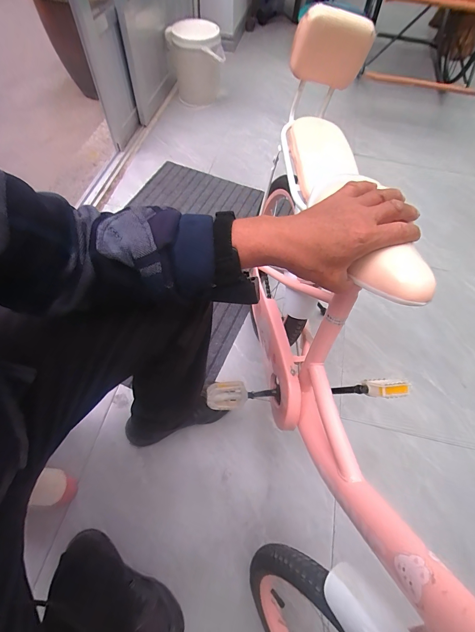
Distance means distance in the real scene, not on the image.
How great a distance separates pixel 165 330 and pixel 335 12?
0.562 metres

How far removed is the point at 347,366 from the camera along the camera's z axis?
888 millimetres

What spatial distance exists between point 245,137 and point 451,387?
123.4 cm

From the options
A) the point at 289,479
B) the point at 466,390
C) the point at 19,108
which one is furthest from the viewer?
the point at 19,108

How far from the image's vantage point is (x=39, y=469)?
39.5cm

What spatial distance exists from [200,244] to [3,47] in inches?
77.99

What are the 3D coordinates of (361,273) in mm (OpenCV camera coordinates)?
(141, -48, 346)

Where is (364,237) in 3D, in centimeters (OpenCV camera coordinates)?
(13.1, -8.1, 31.6)

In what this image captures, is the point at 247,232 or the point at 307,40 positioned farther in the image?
the point at 307,40

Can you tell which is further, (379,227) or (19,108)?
(19,108)

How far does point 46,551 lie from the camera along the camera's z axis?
0.656 m

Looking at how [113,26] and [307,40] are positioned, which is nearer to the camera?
[307,40]

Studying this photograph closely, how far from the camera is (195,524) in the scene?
0.689 metres

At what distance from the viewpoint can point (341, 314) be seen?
0.452 m

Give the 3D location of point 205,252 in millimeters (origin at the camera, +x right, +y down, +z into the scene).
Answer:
(-34, -67, 319)

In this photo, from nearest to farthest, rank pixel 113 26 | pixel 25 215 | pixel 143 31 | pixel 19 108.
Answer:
pixel 25 215, pixel 113 26, pixel 143 31, pixel 19 108

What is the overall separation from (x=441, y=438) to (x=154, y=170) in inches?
52.96

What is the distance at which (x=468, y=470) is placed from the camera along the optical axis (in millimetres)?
769

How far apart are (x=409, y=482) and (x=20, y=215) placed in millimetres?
941

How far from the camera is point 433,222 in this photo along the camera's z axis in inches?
48.16

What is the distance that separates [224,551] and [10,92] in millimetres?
2070

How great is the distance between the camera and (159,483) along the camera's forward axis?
72.3cm

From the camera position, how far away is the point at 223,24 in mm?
1539
